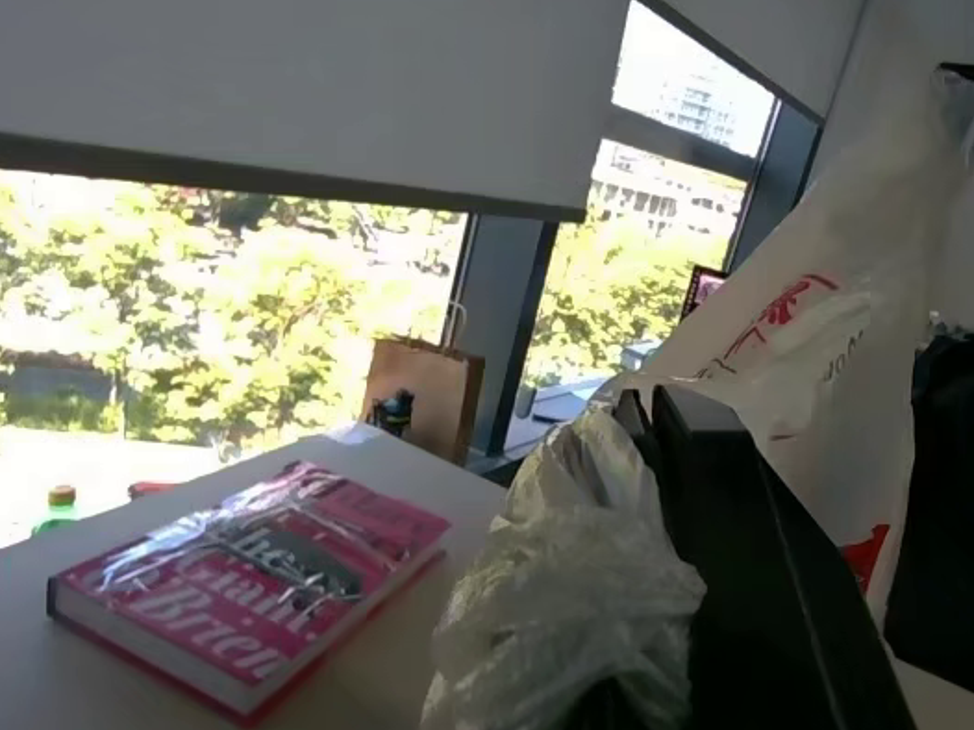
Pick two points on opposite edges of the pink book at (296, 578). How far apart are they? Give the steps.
Actual span ~ 24.2 cm
Endpoints: (131, 656), (431, 515)
Span in the image = sqrt((431 - 131)**2 + (656 - 515)**2) = 331 px
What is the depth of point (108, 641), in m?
0.43
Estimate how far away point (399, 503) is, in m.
0.63
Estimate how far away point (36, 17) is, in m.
0.52
